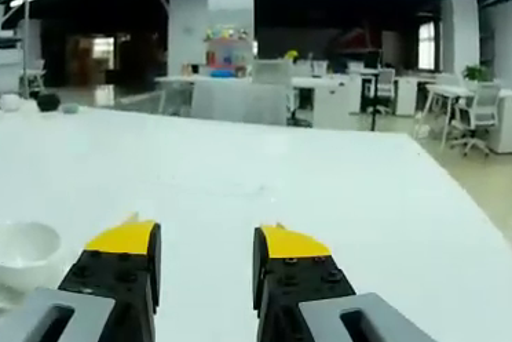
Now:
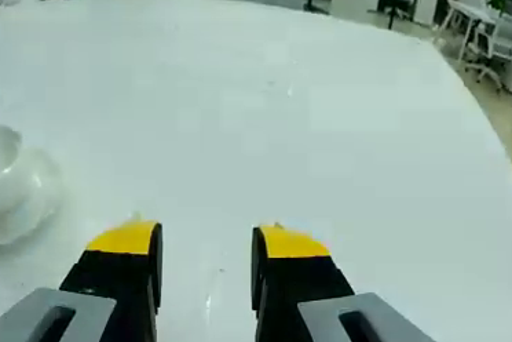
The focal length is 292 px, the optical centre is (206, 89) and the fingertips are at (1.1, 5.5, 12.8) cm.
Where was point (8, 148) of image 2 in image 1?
[47, 241]
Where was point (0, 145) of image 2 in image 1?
[36, 238]
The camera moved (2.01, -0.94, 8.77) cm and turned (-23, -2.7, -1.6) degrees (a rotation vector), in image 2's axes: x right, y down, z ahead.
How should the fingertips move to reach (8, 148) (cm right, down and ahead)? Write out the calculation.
In image 1: (47, 241)
Lens distortion: large, but it mostly cancels out here
Corrected for the turn = (47, 241) rotated by (23, 2.7, 1.6) degrees = (78, 107)
Parallax in x = 78 − 8 = 70 px
Pixels from centre = 78 − 206 = -128 px
Depth = (focal length × move right − pixels from centre × move ahead) / parallax = (292 × 2.01 − (-128) × 8.77) / 70 = (586.92 − (-1122.56)) / 70 = 1709.48 / 70 = 24.4 cm
Right of the camera ≈ -20.2 cm
Down from the camera ≈ 6.0 cm
From the fingertips = (right, down, depth) − fingertips = (-20.2, 6.0, 24.4) − (1.1, 5.5, 12.8) = (-21.3, 0.5, 11.6) cm
Between the fingers? no
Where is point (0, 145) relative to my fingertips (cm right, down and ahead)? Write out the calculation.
In image 1: (36, 238)
Lens distortion: too large to triangulate
Estimated depth ≈ 25.0 cm
Right of the camera ≈ -21.9 cm
Down from the camera ≈ 6.0 cm
From the fingertips = (right, down, depth) − fingertips = (-21.9, 6.0, 25.0) − (1.1, 5.5, 12.8) = (-23.0, 0.5, 12.2) cm
Between the fingers? no
